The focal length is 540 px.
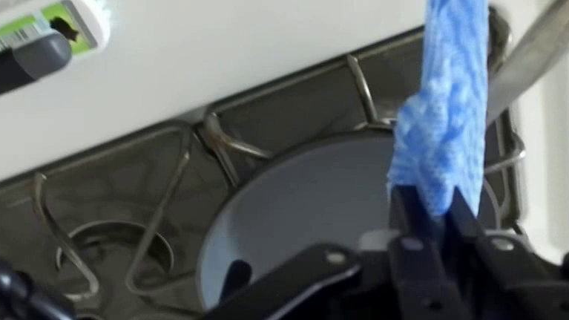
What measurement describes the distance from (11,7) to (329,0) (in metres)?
0.177

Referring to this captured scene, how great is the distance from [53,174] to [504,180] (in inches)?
13.57

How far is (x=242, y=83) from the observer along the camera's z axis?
0.365 m

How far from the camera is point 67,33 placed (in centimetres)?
30.3

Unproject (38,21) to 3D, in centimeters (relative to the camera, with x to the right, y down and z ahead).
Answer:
(-12.8, -7.3, 29.7)

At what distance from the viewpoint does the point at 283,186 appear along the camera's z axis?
326 millimetres

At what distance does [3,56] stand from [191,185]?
160 mm

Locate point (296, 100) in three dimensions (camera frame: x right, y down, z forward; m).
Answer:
(0.009, -0.041, 0.376)

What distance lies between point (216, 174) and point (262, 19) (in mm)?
119

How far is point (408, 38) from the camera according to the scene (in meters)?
0.357

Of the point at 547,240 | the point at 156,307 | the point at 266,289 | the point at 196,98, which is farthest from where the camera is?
the point at 547,240

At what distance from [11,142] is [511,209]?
38.8 centimetres

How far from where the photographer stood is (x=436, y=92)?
0.142m

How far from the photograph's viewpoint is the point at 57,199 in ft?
1.316

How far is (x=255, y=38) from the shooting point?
1.139ft

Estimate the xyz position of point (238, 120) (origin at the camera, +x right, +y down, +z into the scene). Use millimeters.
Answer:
(-31, -27, 380)

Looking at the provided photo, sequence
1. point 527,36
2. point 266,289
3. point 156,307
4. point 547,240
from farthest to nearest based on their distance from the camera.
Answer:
point 547,240 > point 156,307 > point 527,36 > point 266,289

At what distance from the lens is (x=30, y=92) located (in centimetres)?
35.2

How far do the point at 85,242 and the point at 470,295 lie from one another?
1.143 ft

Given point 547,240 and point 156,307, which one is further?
point 547,240

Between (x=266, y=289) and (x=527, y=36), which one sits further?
(x=527, y=36)

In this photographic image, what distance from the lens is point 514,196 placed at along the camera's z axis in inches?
17.75

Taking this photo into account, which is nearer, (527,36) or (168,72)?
(527,36)
